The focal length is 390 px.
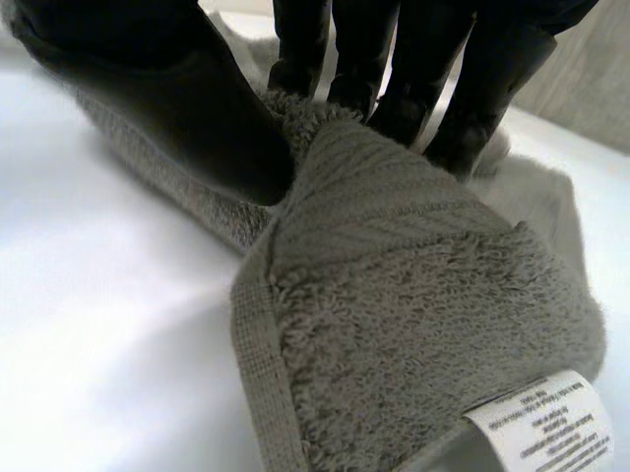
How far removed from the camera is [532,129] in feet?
1.780

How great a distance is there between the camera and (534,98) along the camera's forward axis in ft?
1.986

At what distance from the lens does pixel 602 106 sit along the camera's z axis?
54.6cm

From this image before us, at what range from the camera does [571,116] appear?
576mm

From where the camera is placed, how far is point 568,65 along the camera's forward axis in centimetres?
56.2

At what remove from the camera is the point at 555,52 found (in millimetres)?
570

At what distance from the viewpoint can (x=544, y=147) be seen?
48.2 cm

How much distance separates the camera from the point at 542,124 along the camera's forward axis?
57.7cm
